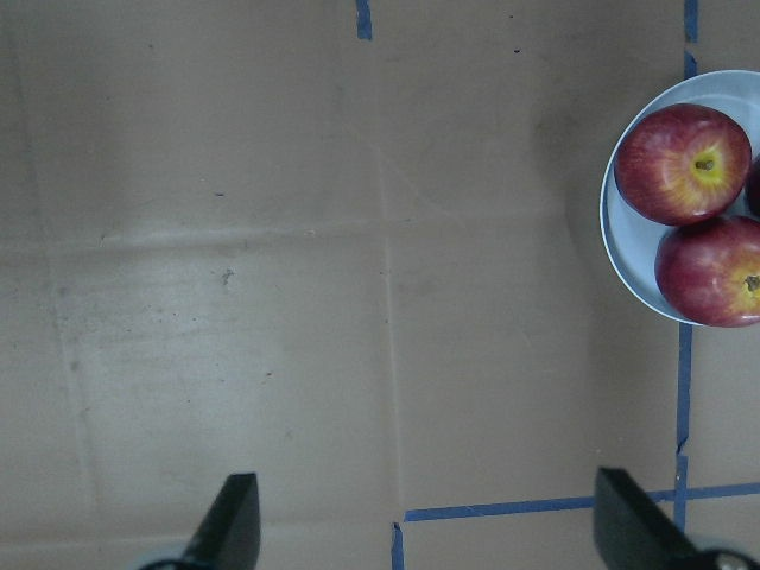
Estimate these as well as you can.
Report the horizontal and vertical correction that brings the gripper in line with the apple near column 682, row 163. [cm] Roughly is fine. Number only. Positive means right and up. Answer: +17, +12
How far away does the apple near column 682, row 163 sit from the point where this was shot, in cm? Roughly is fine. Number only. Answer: 34
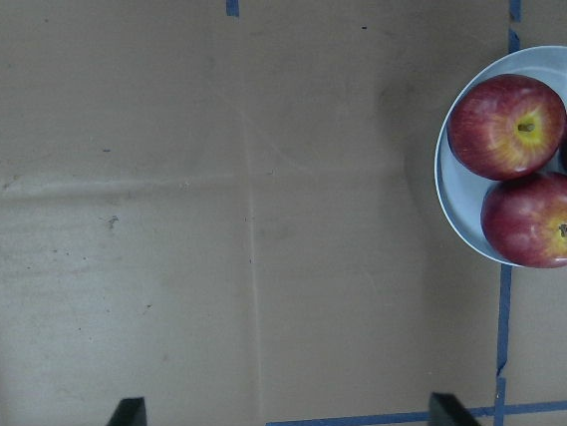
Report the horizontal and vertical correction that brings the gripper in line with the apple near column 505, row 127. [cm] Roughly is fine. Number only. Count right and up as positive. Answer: +17, +12
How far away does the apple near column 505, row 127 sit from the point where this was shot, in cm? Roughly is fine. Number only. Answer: 33
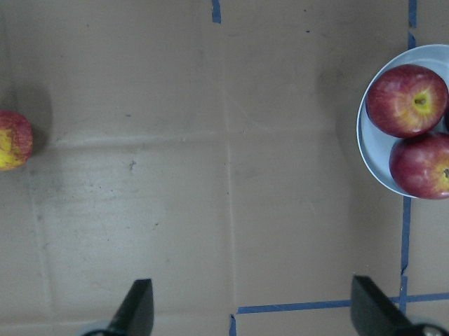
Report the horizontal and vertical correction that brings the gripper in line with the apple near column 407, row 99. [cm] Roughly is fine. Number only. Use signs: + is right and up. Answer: +17, +11
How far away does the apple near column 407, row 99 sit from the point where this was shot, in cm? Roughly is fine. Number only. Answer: 33
